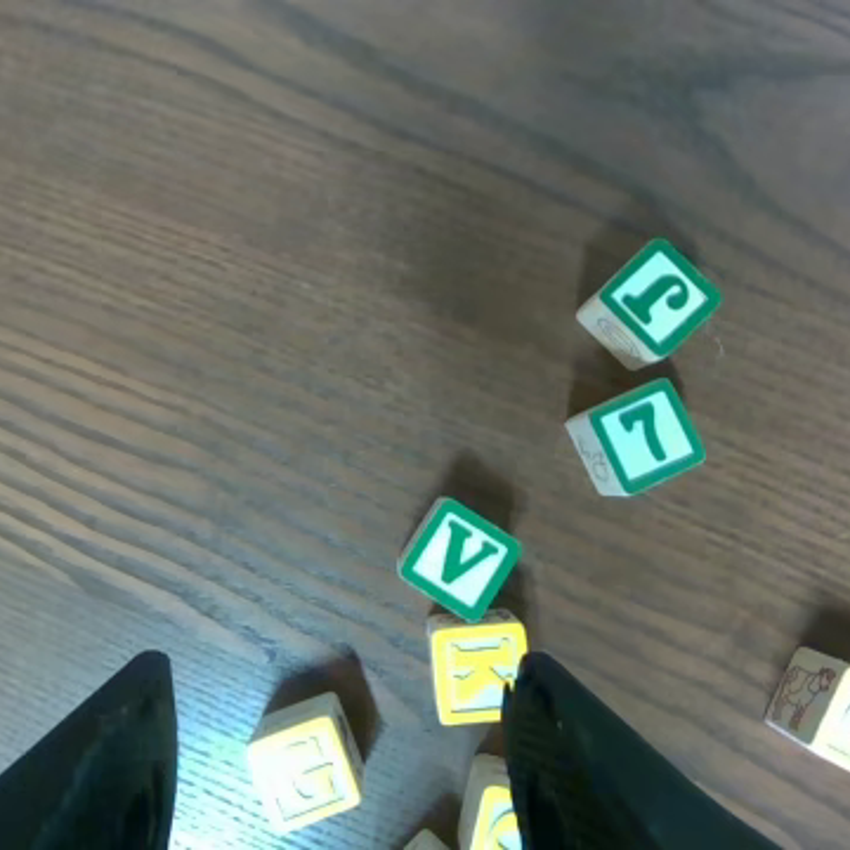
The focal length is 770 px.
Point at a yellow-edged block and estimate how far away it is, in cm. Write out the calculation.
Pixel: (478, 650)
Edges: (476, 623), (484, 722)
Size in pixels = sqrt((484 - 476)^2 + (722 - 623)^2) = 99 px
Real size ≈ 3.1 cm
Distance = focal length * real size / size in pixels = 770 * 3.1 / 99 = 24.1 cm
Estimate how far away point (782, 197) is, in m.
0.281
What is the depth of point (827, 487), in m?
0.272
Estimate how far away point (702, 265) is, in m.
0.281
